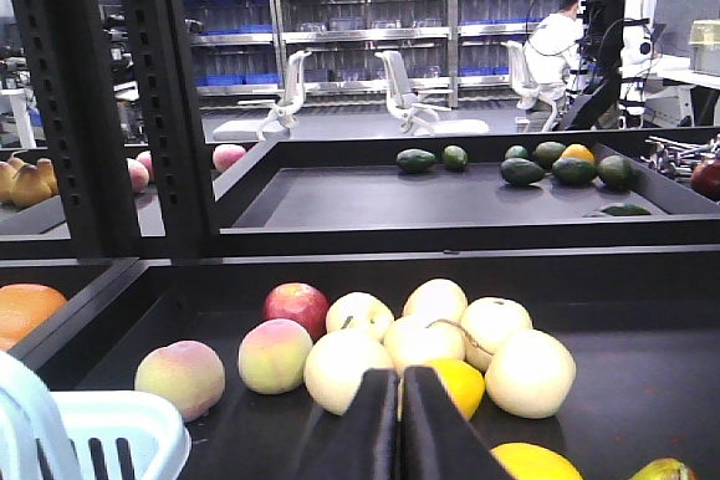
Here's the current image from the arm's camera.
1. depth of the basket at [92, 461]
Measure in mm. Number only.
370
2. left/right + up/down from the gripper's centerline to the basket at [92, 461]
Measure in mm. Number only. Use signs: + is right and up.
(-178, -174)
